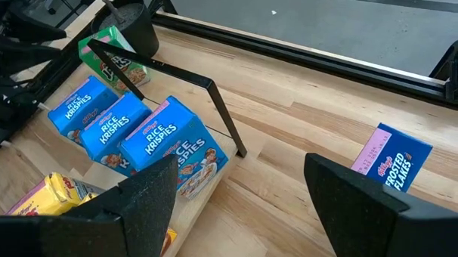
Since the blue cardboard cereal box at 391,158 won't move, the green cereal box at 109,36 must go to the right in the image to meet it.
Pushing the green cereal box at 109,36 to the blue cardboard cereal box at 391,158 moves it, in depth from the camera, closer
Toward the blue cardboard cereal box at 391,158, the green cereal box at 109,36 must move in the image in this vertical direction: down.
